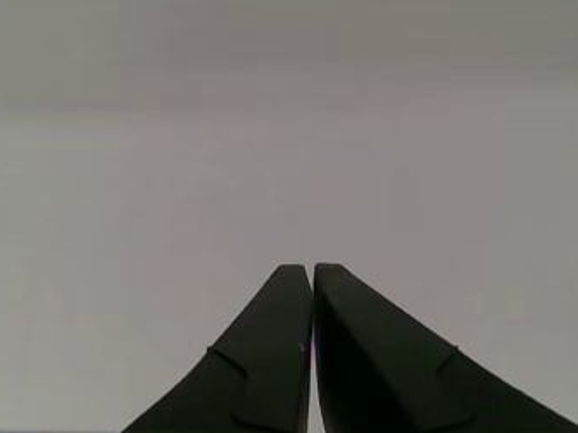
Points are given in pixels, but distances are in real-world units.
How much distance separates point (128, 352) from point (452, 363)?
138 mm

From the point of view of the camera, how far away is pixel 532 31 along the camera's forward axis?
0.622 ft

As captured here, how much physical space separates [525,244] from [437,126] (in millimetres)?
41

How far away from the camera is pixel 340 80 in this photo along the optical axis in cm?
19.0

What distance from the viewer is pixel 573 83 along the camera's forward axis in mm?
190

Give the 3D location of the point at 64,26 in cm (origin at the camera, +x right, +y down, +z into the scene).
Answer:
(-6.4, -5.5, 18.8)

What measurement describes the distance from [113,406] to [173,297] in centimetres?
3.6

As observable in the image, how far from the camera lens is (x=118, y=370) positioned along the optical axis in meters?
0.193

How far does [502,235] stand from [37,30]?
0.144 m

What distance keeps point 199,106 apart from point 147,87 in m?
0.016

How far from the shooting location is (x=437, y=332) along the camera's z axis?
0.636ft

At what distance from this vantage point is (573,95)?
0.625ft

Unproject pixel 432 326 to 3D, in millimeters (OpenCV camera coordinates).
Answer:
(40, 31, 194)

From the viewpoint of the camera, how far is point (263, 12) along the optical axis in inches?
7.42

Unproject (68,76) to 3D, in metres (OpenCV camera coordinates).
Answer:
(-0.063, -0.040, 0.189)

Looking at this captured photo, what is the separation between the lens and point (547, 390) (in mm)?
195

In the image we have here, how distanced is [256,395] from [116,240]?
13.6cm

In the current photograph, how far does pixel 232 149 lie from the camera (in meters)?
0.191
